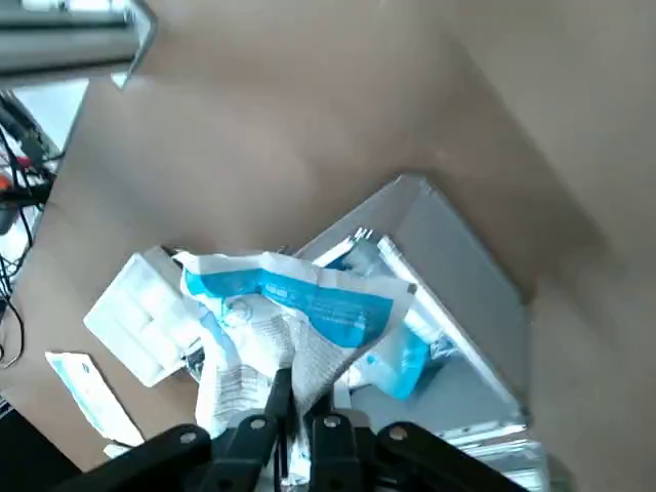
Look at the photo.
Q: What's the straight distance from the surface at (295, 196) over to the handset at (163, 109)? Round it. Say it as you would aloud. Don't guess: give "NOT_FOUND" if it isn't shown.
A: NOT_FOUND
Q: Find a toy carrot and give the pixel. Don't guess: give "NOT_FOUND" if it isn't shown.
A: NOT_FOUND
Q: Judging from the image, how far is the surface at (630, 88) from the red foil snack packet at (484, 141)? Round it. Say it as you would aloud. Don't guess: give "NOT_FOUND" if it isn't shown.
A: NOT_FOUND
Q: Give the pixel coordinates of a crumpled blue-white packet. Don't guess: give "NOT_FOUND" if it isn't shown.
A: (289, 316)
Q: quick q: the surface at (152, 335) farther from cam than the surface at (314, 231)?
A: yes
